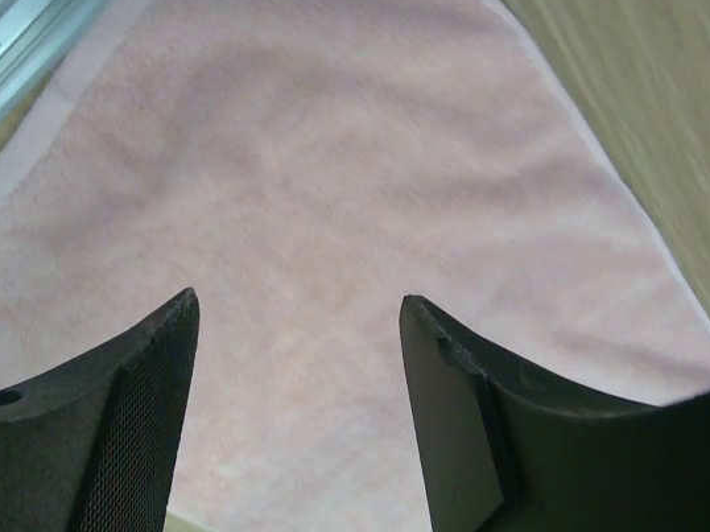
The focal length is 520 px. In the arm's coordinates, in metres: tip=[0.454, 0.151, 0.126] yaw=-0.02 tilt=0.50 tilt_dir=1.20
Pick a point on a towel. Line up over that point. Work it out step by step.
Towel: at (306, 127)
Where the gripper would land: (260, 179)
Offset right in the picture ≈ 0.022 m
Offset up in the picture ≈ 0.025 m
Picture right, in the arm's axes = (cos(yaw), sin(yaw)) = (cos(-0.02), sin(-0.02)) = (1.000, -0.020)
Picture up, in the arm's axes = (-sin(yaw), cos(yaw)) = (0.020, 1.000)
Move = offset right × picture right + offset up × picture up = 0.022 × (1.000, -0.020) + 0.025 × (0.020, 1.000) = (0.022, 0.025) m
Goal = tip + move = (0.454, 0.151) + (0.022, 0.025) = (0.476, 0.176) m
Distance to move = √(0.022² + 0.025²) = 0.033 m
Lined up before moving (within 0.02 m)? 0.033 ≥ 0.02, so no
